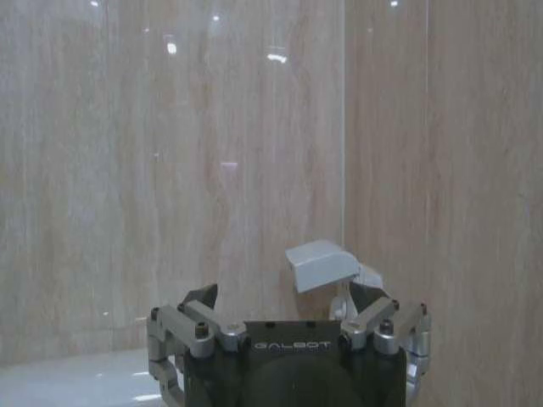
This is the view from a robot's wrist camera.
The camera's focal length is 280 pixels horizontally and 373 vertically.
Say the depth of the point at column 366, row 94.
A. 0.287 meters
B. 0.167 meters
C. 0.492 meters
C.
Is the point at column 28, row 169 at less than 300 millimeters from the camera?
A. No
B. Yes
A.
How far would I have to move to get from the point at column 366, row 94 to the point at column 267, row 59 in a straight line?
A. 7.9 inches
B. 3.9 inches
A.
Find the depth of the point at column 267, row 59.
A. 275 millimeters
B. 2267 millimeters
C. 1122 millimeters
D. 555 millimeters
D.
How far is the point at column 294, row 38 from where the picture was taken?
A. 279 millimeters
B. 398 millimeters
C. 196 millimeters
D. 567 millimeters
D.
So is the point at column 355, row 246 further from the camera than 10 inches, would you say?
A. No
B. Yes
B.
